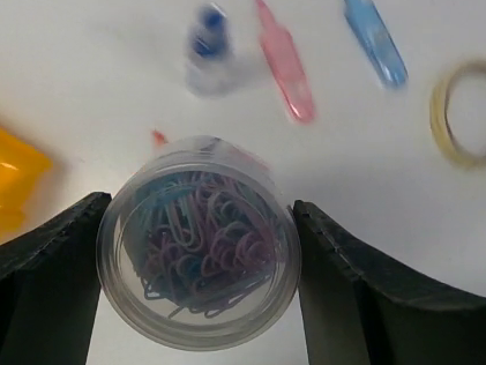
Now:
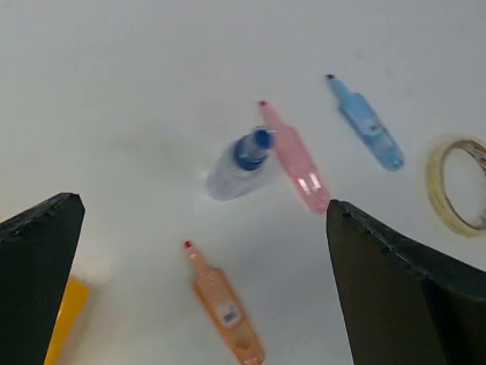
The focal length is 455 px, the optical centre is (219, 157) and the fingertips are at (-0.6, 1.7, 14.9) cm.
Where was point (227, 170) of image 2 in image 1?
[192, 59]
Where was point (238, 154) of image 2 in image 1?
[194, 40]
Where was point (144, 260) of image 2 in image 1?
[114, 144]
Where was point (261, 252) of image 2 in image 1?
[231, 152]
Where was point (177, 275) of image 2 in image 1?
[145, 162]
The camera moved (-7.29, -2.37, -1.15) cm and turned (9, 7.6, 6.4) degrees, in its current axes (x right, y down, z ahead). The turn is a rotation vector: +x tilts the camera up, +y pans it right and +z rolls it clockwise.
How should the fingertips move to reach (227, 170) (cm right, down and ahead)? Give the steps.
Match in image 1: (192, 59)
Lens distortion: small
Without the rotation = (192, 59) rotated by (-9, -7.6, -6.4) degrees = (125, 138)
Parallax in x = 125 - 227 = -102 px
Pixels from centre = 125 - 219 = -94 px
Depth = (focal length · move right - pixels from centre · move ahead) / parallax = (455 · (-7.29) - (-94) · (-1.15)) / (-102) = (-3316.95 - 108.1) / (-102) = -3425.05 / (-102) = 33.6 cm
Right of the camera = (x - centre x) · depth / focal length = (227 - 219) · 33.6 / 455 = 0.6 cm
Down from the camera = (y - centre y) · depth / focal length = (170 - 157) · 33.6 / 455 = 1.0 cm
From the fingertips = (right, down, depth) - fingertips = (0.6, 1.0, 33.6) - (-0.6, 1.7, 14.9) = (1.2, -0.7, 18.7) cm
Between the fingers? no
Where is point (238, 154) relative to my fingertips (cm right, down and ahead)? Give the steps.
Match in image 1: (194, 40)
Lens distortion: small
Without the rotation = (194, 40) rotated by (-9, -7.6, -6.4) degrees = (125, 119)
Parallax in x = 125 - 238 = -113 px
Pixels from centre = 125 - 219 = -94 px
Depth = (focal length · move right - pixels from centre · move ahead) / parallax = (455 · (-7.29) - (-94) · (-1.15)) / (-113) = (-3316.95 - 108.1) / (-113) = -3425.05 / (-113) = 30.3 cm
Right of the camera = (x - centre x) · depth / focal length = (238 - 219) · 30.3 / 455 = 1.3 cm
Down from the camera = (y - centre y) · depth / focal length = (154 - 157) · 30.3 / 455 = -0.2 cm
From the fingertips = (right, down, depth) - fingertips = (1.3, -0.2, 30.3) - (-0.6, 1.7, 14.9) = (1.9, -1.9, 15.4) cm
Between the fingers? no
